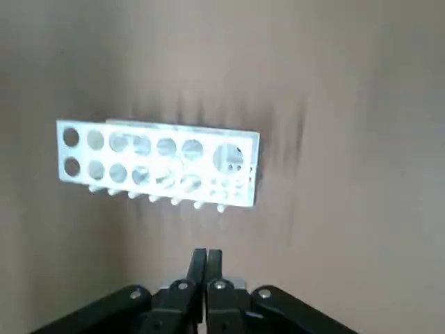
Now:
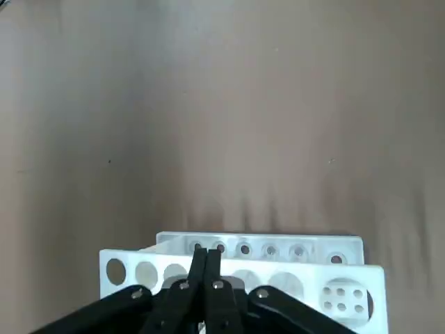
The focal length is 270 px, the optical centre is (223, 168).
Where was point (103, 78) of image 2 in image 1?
out of view
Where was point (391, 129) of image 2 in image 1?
[294, 52]
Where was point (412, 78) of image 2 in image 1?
[316, 12]
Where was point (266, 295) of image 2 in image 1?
on the gripper
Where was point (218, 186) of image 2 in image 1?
[159, 84]
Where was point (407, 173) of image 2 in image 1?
[298, 88]
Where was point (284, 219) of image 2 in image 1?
[208, 115]
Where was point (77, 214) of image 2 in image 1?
[31, 99]
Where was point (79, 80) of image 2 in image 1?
out of view
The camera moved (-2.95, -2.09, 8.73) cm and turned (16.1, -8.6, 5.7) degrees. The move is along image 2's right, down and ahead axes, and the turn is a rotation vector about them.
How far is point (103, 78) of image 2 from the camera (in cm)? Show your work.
Same point in image 1: out of view, so can't triangulate
Depth ~ 37.2 cm
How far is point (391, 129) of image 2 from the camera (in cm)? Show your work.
Same point in image 1: (294, 52)
Lens distortion: small
Without the rotation = (294, 52) rotated by (-16.1, 8.6, -5.7) degrees = (324, 123)
Disparity in x = 324 - 391 = -67 px
Pixels from centre = 324 - 223 = 101 px
Depth = (focal length * move right - pixels from centre * move ahead) / disparity = (270 * (-2.95) - 101 * 8.73) / (-67) = (-796.5 - 881.73) / (-67) = -1678.23 / (-67) = 25.0 cm
